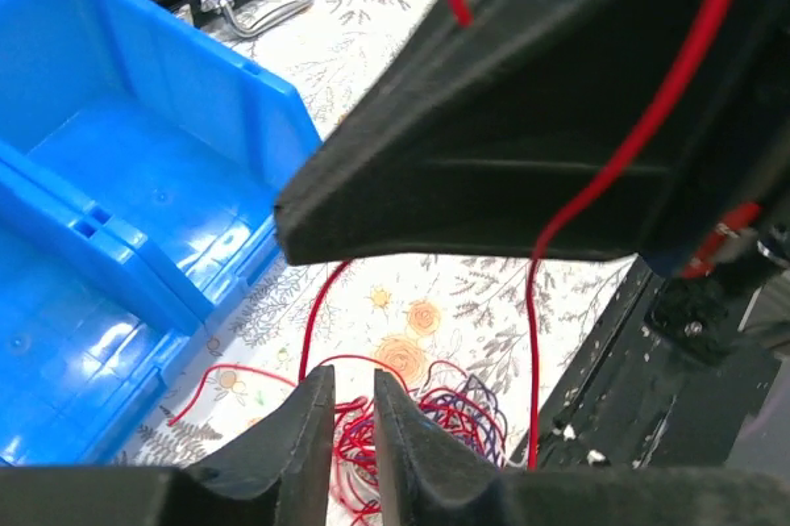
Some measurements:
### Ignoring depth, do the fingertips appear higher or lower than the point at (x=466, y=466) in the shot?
Higher

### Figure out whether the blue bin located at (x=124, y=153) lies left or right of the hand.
Left

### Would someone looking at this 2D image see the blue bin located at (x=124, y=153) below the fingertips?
No

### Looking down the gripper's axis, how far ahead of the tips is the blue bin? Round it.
0.30 meters

